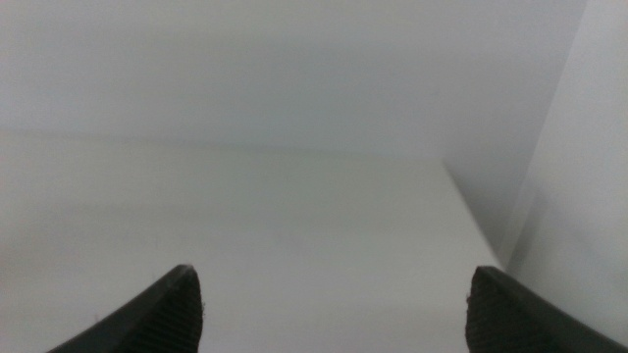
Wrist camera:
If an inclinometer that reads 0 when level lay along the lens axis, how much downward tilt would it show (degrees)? 29
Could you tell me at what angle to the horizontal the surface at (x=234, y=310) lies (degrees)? 0
